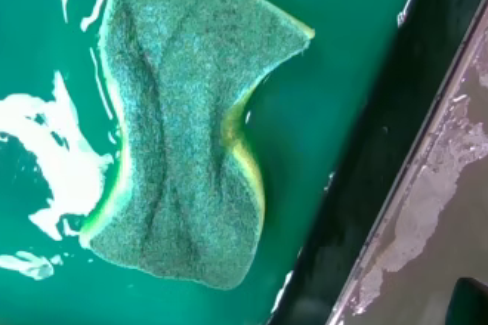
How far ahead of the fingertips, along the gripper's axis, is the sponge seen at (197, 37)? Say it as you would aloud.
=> Three inches
